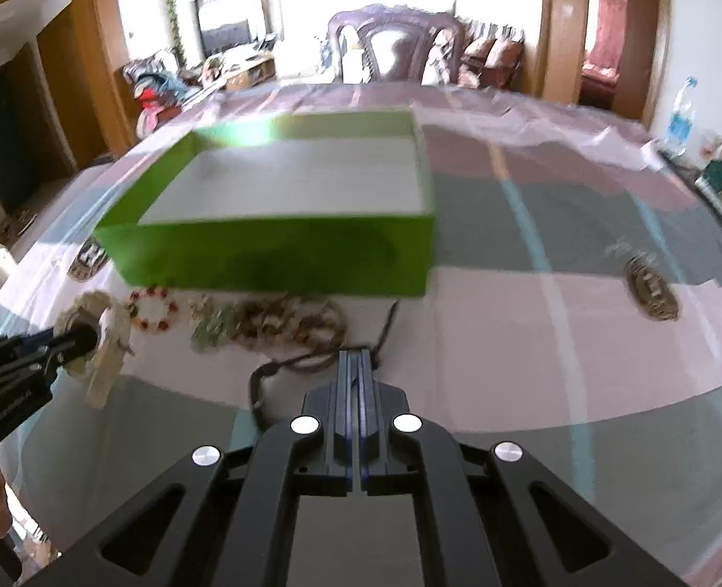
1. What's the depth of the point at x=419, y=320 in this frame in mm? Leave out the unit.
226
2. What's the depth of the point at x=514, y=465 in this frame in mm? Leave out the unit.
61
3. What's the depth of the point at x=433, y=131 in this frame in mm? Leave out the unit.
439
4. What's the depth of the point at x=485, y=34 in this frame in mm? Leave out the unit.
2528
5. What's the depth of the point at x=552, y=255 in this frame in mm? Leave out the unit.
262
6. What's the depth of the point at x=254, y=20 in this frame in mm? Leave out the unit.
3590
